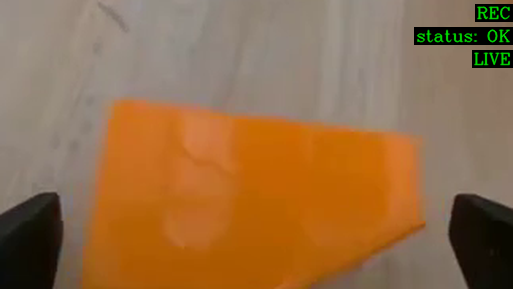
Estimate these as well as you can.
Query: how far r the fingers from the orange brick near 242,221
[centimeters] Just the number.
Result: 2.1
